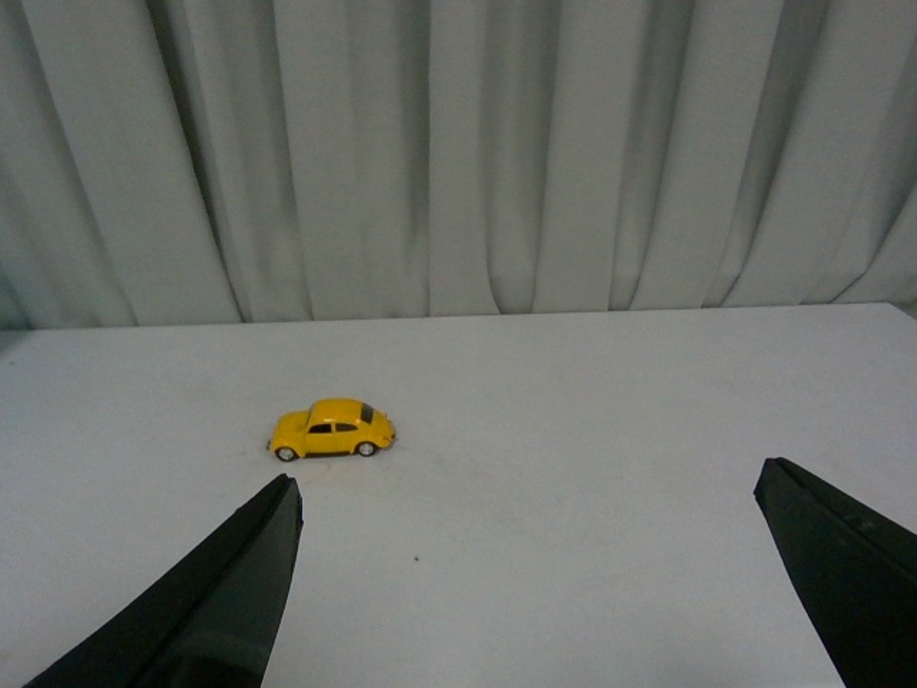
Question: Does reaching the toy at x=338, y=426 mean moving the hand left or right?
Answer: left

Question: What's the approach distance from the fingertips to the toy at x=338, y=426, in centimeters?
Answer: 29.1

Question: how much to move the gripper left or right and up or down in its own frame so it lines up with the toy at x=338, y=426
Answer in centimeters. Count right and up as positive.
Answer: -10.6, -21.3

